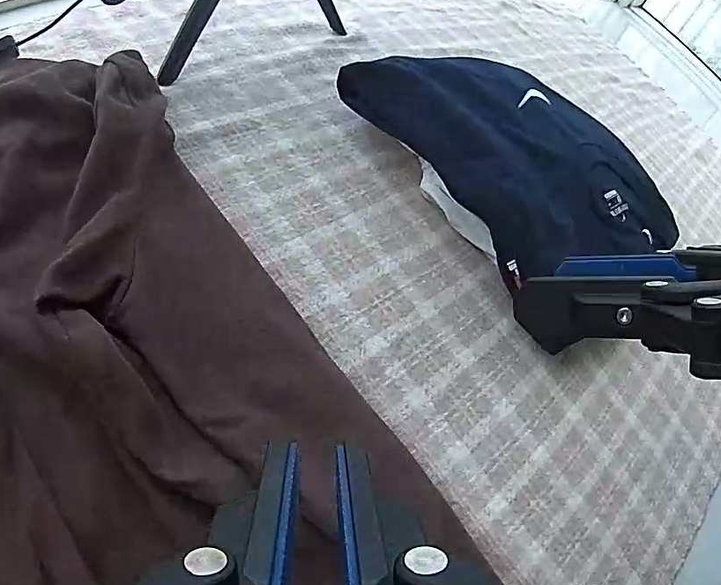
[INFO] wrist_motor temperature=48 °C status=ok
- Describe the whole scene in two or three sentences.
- A large brown garment lies rumpled on the left, and a folded navy garment with small white logos sits at the upper right. Both rest on a pale checked cloth. One black gripper with blue-lined jaws reaches in from the bottom, and another reaches in from the right beside the navy garment.
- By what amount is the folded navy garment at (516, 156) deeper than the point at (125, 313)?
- By about 13.0 cm.
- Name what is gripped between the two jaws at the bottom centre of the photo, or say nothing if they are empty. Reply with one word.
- Nothing
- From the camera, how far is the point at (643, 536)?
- It's about 29.8 cm away.
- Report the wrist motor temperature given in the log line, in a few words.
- 48 °C
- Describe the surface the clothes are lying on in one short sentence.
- The clothes are lying on a pale beige and white checked cloth.
